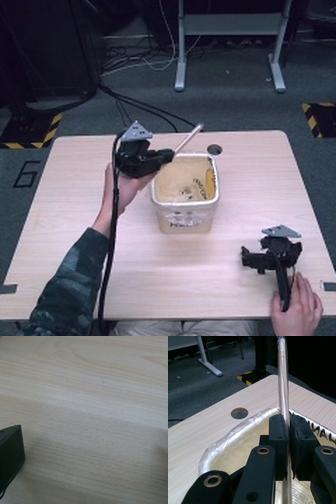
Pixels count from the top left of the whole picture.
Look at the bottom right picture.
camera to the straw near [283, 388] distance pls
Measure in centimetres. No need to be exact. Roughly 13cm
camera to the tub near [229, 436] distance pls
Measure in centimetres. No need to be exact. Roughly 20cm
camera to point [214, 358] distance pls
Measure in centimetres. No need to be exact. Roughly 213cm
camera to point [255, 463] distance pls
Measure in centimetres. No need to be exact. Roughly 7cm
